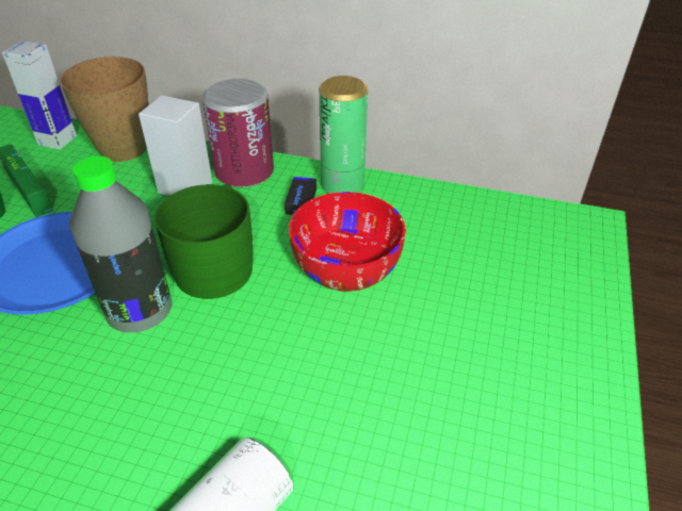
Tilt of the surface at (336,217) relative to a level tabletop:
71°
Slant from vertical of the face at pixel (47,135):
0°
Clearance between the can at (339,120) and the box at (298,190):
0.005 m
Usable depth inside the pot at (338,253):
0.042 m
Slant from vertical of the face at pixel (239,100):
89°
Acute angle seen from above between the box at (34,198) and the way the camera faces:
38°
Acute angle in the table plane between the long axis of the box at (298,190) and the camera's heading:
8°
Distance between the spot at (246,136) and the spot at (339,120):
0.112 m
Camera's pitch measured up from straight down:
47°
